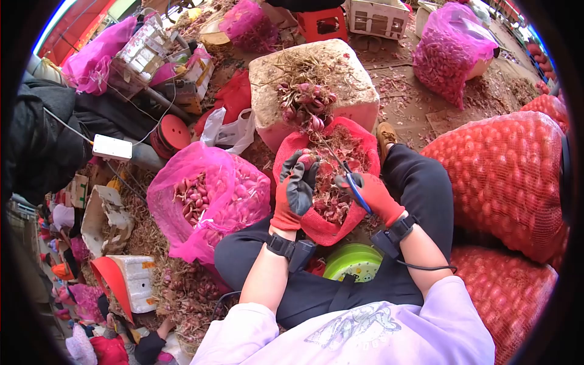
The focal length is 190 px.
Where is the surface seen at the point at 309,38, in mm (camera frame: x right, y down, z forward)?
(137, -983, 1033)

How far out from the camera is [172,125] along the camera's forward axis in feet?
3.111

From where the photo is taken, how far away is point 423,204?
331 millimetres

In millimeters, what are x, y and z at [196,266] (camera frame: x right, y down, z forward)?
(-447, 420, 743)

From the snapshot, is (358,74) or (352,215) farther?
(358,74)

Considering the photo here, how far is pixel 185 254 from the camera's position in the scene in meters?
0.421

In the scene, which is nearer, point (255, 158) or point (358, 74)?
point (358, 74)

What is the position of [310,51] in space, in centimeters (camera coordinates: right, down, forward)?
(8.6, -53.8, 65.3)

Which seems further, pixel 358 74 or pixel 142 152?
pixel 142 152

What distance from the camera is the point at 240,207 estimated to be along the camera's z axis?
1.781 ft

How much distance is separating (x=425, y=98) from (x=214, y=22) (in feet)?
6.710

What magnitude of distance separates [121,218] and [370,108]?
68.36 inches

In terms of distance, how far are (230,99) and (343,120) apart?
0.727 metres

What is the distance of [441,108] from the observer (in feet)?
2.676

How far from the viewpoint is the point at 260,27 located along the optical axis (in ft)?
3.416

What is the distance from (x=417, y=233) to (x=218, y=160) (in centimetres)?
55.6

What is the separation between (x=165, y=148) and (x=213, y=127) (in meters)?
0.342

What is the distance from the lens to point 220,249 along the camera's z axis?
40.3cm

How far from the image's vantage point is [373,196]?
341 millimetres

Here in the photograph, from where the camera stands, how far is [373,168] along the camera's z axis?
491 mm

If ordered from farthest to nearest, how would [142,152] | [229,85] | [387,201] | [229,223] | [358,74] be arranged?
[229,85], [142,152], [358,74], [229,223], [387,201]

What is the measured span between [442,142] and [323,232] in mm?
548

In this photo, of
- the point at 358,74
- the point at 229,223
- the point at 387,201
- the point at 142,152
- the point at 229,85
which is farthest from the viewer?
the point at 229,85
